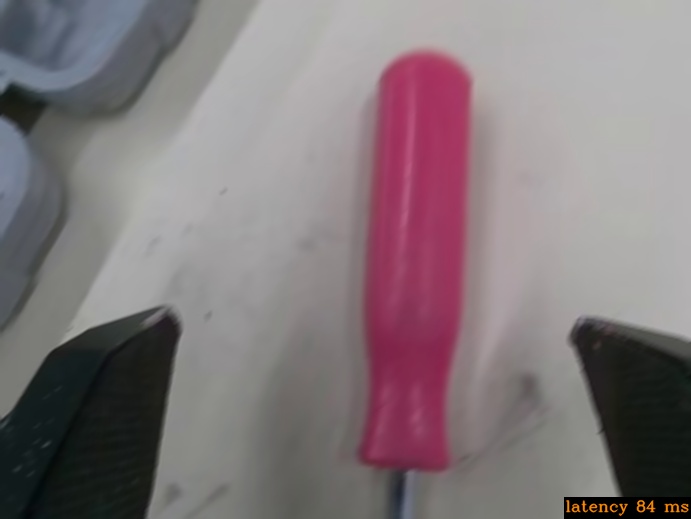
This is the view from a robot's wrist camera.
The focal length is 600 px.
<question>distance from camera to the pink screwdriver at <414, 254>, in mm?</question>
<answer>117mm</answer>
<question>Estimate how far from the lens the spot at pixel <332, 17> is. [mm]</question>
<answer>146mm</answer>
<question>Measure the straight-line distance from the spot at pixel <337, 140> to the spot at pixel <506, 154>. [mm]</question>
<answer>39mm</answer>
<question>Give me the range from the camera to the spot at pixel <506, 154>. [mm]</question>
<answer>136mm</answer>
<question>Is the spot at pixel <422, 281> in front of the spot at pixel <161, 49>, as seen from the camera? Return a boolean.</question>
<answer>true</answer>
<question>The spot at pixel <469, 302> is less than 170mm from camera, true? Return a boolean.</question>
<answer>true</answer>
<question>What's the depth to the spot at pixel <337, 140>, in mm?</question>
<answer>139mm</answer>
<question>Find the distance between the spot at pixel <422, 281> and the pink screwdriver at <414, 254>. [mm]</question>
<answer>6mm</answer>
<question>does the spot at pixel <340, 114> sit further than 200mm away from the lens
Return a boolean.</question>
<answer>false</answer>
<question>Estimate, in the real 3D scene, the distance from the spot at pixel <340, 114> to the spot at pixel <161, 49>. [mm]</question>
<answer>47mm</answer>
